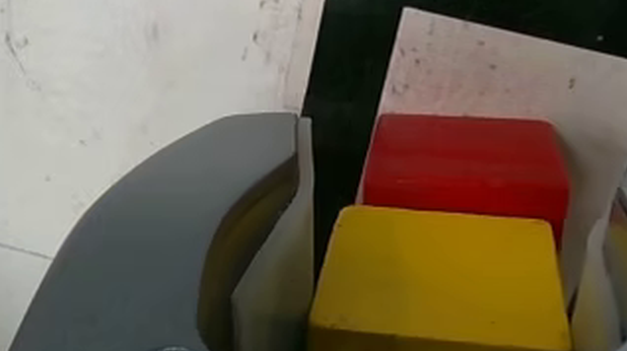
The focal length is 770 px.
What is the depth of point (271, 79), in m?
0.189
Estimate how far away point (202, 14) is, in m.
0.185
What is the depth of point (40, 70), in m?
0.199
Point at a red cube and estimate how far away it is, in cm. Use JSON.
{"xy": [438, 164], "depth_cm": 15.7}
